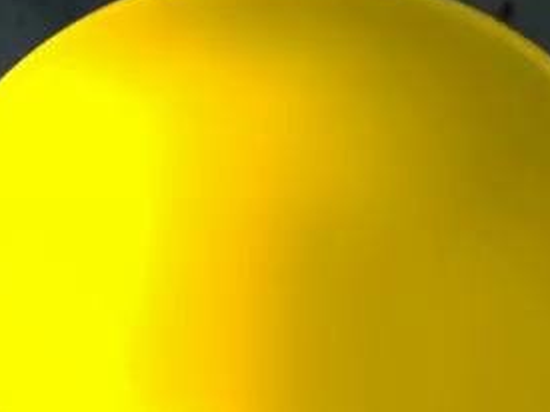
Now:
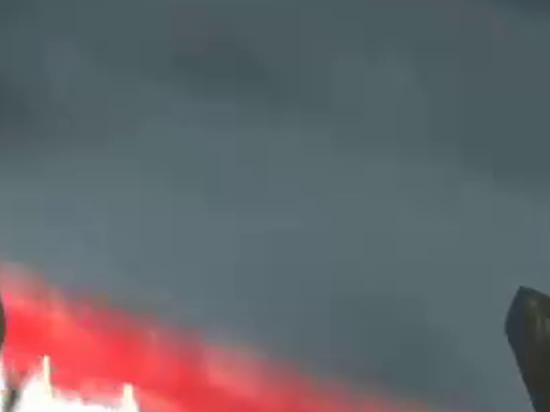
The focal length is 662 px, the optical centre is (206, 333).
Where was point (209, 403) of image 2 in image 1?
out of view
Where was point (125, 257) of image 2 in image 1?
out of view
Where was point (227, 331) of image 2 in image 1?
out of view
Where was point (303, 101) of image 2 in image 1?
out of view
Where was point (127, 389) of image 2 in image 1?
out of view
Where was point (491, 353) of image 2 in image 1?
out of view
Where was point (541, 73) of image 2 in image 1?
out of view
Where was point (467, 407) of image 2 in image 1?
out of view
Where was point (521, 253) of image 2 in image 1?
out of view
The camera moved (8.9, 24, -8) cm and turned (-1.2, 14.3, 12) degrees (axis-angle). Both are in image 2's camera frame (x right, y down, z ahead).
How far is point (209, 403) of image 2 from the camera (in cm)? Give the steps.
Same point in image 1: out of view, so can't triangulate
Depth ≈ 26.6 cm
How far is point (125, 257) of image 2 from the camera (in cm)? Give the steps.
Same point in image 1: out of view, so can't triangulate
Depth ≈ 27.9 cm
